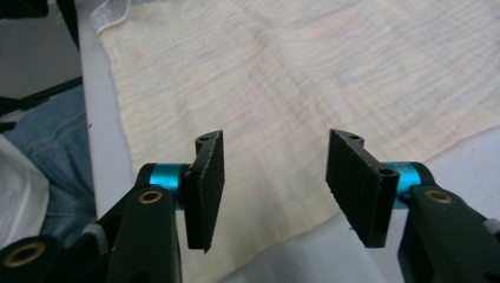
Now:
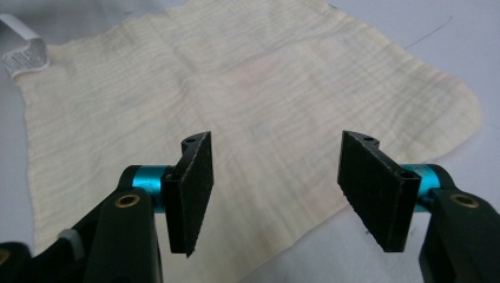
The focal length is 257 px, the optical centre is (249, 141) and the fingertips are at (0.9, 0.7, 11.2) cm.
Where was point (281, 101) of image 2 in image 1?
[365, 51]
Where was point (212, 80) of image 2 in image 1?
[289, 34]
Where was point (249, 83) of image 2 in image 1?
[327, 36]
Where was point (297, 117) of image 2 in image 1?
[385, 65]
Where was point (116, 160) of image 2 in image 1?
[201, 105]
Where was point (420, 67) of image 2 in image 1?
out of view
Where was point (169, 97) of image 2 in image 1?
[246, 49]
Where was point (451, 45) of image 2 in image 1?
out of view
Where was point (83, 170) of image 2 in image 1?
[169, 113]
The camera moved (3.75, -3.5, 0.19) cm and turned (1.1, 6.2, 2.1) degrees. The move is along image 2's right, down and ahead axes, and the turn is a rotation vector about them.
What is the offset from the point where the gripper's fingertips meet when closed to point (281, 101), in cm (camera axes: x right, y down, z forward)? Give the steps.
Match in image 1: (365, 51)
Lens distortion: small
Without the rotation = (365, 51) rotated by (-1.1, -6.2, -2.1) degrees = (329, 57)
Shift in x = 329 − 281 = 48 px
Pixels from centre = 329 − 249 = 80 px
Depth = (focal length × move right − pixels from centre × move ahead) / shift = (257 × 3.75 − 80 × 0.19) / 48 = (963.75 − 15.2) / 48 = 948.55 / 48 = 19.8 cm
Right of the camera = (x − centre x) × depth / focal length = (281 − 249) × 19.8 / 257 = 2.5 cm
Down from the camera = (y − centre y) × depth / focal length = (101 − 141) × 19.8 / 257 = -3.1 cm
From the fingertips = (right, down, depth) − fingertips = (2.5, -3.1, 19.8) − (0.9, 0.7, 11.2) = (1.6, -3.8, 8.6) cm
Between the fingers? no
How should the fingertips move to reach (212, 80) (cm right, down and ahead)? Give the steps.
Match in image 1: (289, 34)
Lens distortion: small
Without the rotation = (289, 34) rotated by (-1.1, -6.2, -2.1) degrees = (257, 40)
Shift in x = 257 − 212 = 45 px
Pixels from centre = 257 − 249 = 8 px
Depth = (focal length × move right − pixels from centre × move ahead) / shift = (257 × 3.75 − 8 × 0.19) / 45 = (963.75 − 1.52) / 45 = 962.23 / 45 = 21.4 cm
Right of the camera = (x − centre x) × depth / focal length = (212 − 249) × 21.4 / 257 = -3.1 cm
Down from the camera = (y − centre y) × depth / focal length = (80 − 141) × 21.4 / 257 = -5.1 cm
From the fingertips = (right, down, depth) − fingertips = (-3.1, -5.1, 21.4) − (0.9, 0.7, 11.2) = (-4.0, -5.8, 10.2) cm
Between the fingers? no
